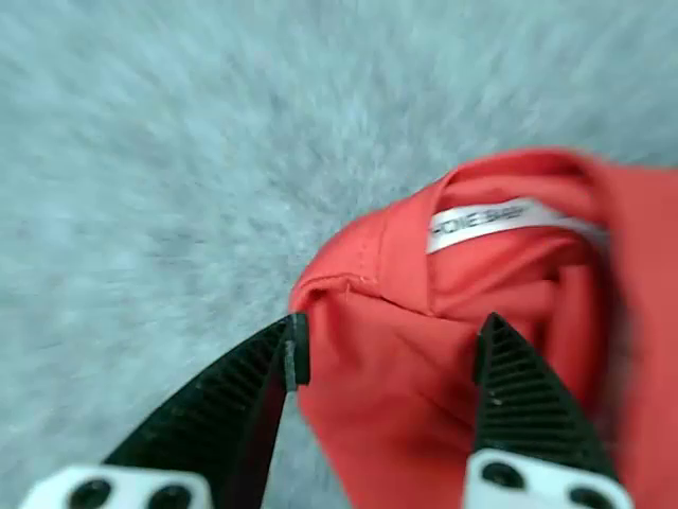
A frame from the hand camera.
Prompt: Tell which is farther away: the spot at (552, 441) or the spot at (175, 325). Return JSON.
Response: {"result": "spot at (175, 325)"}

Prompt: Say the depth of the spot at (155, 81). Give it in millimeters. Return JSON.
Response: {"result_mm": 125}

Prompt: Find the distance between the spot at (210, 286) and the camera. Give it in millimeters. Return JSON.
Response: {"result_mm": 132}

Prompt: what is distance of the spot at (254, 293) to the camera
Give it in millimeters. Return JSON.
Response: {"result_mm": 132}

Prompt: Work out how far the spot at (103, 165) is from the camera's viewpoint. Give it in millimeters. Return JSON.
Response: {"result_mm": 128}

